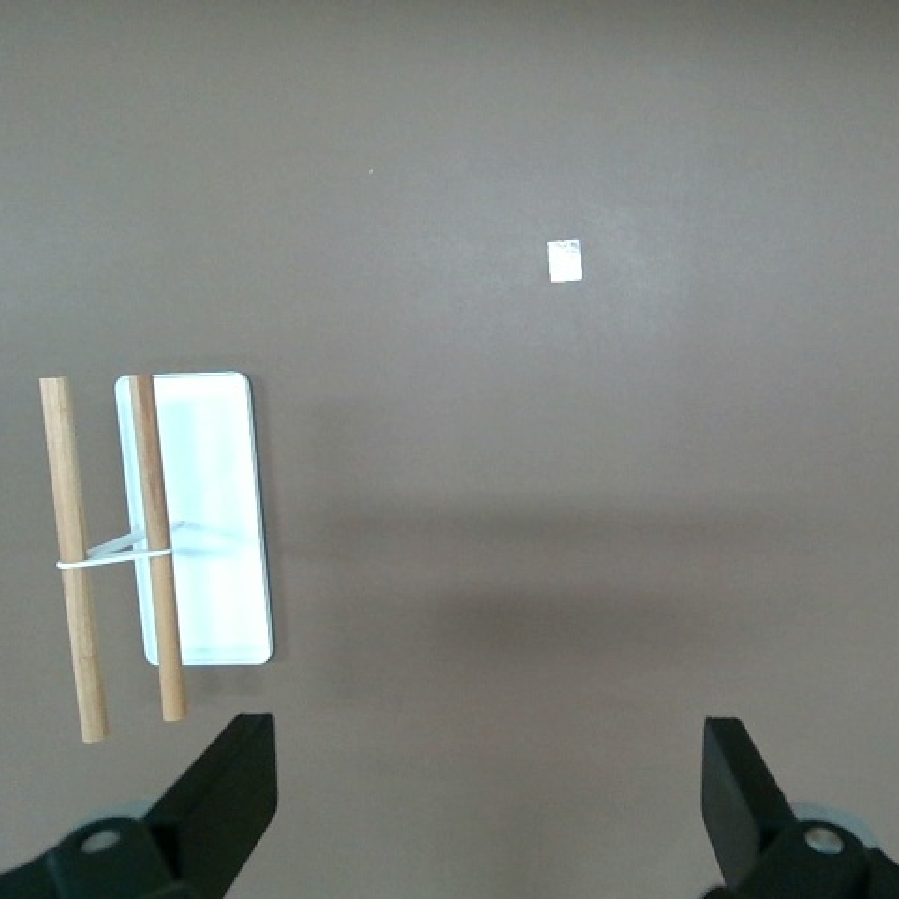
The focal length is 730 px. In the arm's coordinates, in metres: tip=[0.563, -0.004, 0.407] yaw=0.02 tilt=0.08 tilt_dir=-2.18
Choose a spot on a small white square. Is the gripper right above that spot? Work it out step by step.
Small white square: at (562, 251)
Spot straight below the gripper: (551, 454)
Offset right in the image ≈ 0.012 m
Offset up in the image ≈ 0.155 m
Image right, in the arm's axes = (cos(yaw), sin(yaw)) = (cos(0.02), sin(0.02)) = (1.000, 0.020)
Image up, in the arm's axes = (-sin(yaw), cos(yaw)) = (-0.020, 1.000)
Move = offset right × image right + offset up × image up = 0.012 × (1.000, 0.020) + 0.155 × (-0.020, 1.000) = (0.009, 0.155) m
Goal = tip + move = (0.563, -0.004) + (0.009, 0.155) = (0.572, 0.151) m
Length of the move = √(0.009² + 0.155²) = 0.155 m
Lined up (within 0.02 m)? 0.155 ≥ 0.02, so no
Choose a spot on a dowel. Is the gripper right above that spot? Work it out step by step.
Dowel: at (55, 388)
Spot straight below the gripper: (551, 454)
Offset right in the image ≈ -0.302 m
Offset up in the image ≈ 0.066 m
Image right, in the arm's axes = (cos(yaw), sin(yaw)) = (cos(0.02), sin(0.02)) = (1.000, 0.020)
Image up, in the arm's axes = (-sin(yaw), cos(yaw)) = (-0.020, 1.000)
Move = offset right × image right + offset up × image up = -0.302 × (1.000, 0.020) + 0.066 × (-0.020, 1.000) = (-0.303, 0.060) m
Goal = tip + move = (0.563, -0.004) + (-0.303, 0.060) = (0.260, 0.056) m
Length of the move = √((-0.303)² + 0.060²) = 0.309 m
Lined up (within 0.02 m)? 0.309 ≥ 0.02, so no
